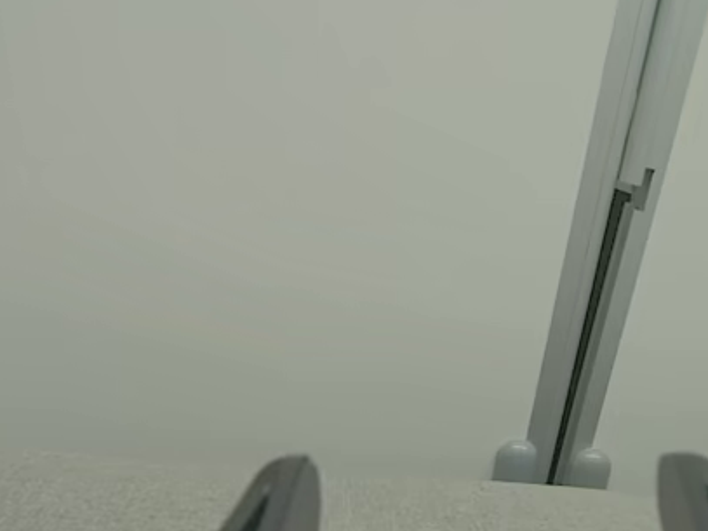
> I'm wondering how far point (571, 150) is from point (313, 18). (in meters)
Estimated: 0.216 meters.
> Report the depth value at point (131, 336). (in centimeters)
Around 74.1 centimeters.
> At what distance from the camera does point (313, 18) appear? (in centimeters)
Maybe 67.0 centimeters.
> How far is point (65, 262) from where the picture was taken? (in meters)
Roughly 0.724 meters.
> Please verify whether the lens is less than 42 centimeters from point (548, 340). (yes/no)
No
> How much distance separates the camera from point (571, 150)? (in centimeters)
Looks like 69.0 centimeters.
